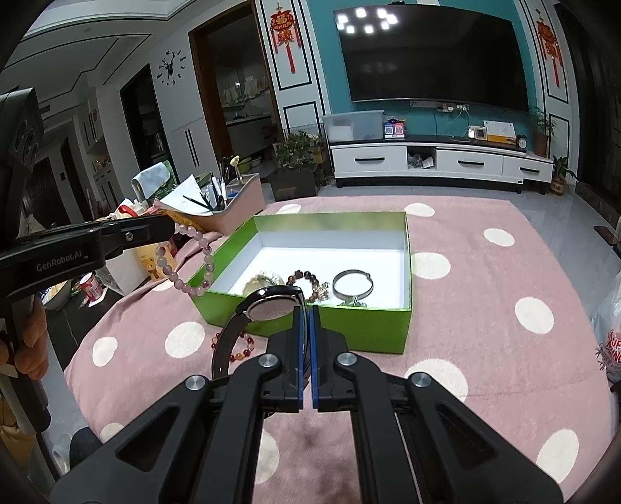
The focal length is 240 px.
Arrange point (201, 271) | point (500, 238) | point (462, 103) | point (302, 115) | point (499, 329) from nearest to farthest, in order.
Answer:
1. point (499, 329)
2. point (201, 271)
3. point (500, 238)
4. point (462, 103)
5. point (302, 115)

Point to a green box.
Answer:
[368,328]

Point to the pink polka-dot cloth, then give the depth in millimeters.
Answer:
(485, 310), 241 millimeters

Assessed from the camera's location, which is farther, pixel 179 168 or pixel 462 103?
pixel 179 168

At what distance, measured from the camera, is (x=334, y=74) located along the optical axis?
164.9cm

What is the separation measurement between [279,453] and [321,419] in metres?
0.055

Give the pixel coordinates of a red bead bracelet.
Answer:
(239, 351)

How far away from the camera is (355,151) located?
1717mm

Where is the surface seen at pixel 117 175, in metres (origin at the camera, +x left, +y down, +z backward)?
(2.814, -1.135, -2.571)

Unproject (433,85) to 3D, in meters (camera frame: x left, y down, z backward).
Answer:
(-1.031, -1.362, -1.394)

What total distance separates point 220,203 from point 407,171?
62.35 inches

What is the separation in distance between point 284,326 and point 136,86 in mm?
4442

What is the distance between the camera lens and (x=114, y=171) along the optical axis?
2.547 meters

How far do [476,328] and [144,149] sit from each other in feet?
14.357

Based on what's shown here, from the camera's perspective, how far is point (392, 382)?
0.235 ft

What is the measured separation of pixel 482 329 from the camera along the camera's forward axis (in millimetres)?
221

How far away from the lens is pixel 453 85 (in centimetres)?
131.9

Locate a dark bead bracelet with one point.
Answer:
(305,276)

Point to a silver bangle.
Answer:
(352,283)

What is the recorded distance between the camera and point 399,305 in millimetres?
287

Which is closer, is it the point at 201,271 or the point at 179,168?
the point at 201,271

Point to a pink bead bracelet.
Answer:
(194, 268)

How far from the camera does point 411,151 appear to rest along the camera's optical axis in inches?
65.68
